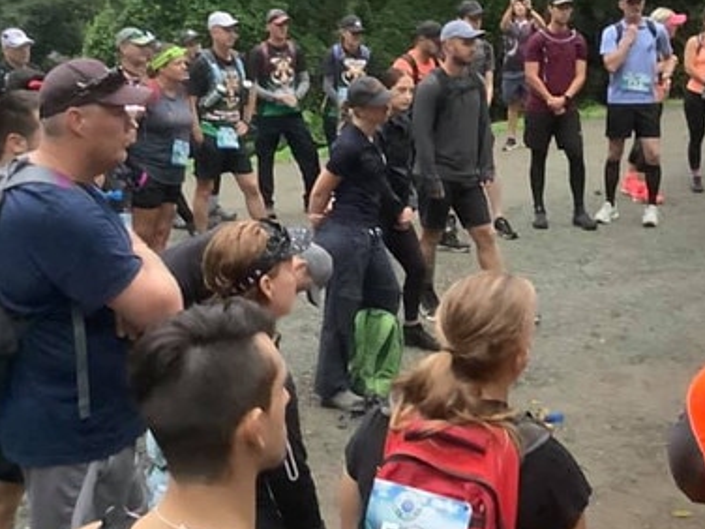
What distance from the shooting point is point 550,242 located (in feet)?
34.6

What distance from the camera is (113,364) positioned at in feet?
11.5

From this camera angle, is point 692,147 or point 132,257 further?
point 692,147

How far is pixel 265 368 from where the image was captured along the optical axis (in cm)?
209

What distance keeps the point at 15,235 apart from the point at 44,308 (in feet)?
0.79

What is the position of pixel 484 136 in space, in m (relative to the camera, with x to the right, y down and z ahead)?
(0.94, -0.91, 8.41)

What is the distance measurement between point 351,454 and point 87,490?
3.29ft

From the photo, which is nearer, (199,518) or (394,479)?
(199,518)

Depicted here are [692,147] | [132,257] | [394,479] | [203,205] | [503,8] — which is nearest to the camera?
[394,479]

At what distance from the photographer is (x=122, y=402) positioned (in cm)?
357

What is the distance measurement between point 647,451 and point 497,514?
3.74m

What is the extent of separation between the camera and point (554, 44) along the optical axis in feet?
36.1

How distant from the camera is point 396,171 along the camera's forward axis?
289 inches

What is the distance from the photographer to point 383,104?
6674mm

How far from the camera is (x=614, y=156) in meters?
10.9

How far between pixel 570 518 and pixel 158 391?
1.17 meters

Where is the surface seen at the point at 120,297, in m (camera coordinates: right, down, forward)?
(-0.65, 0.09, 3.29)

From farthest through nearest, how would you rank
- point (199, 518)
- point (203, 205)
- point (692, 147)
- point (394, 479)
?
point (692, 147), point (203, 205), point (394, 479), point (199, 518)

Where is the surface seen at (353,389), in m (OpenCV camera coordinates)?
(0.00, 0.72, 6.83)

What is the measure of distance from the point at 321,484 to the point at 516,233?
548 cm

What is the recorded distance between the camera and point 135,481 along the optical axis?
3766mm

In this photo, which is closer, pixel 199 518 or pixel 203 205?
pixel 199 518

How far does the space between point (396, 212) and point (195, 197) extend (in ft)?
12.8
